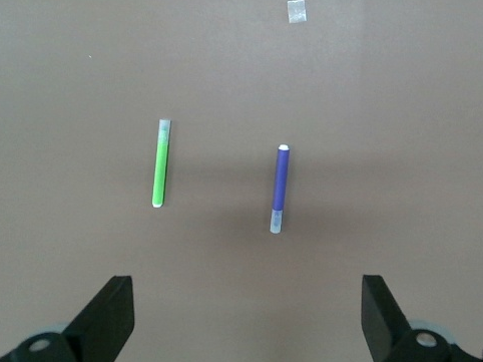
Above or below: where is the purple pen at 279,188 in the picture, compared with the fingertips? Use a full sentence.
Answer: In the picture, the purple pen at 279,188 is above the fingertips.
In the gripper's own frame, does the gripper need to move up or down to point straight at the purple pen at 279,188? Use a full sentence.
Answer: In the gripper's frame, pointing straight at the purple pen at 279,188 requires the gripper to move down.
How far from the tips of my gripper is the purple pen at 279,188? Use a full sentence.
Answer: The Euclidean distance from the gripper fingertips to the purple pen at 279,188 is 40.5 centimetres.
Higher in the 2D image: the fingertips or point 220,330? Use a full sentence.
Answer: In the 2D image, the fingertips appear higher than point 220,330.
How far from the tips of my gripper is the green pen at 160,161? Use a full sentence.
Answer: The Euclidean distance from the gripper fingertips to the green pen at 160,161 is 43.7 centimetres.
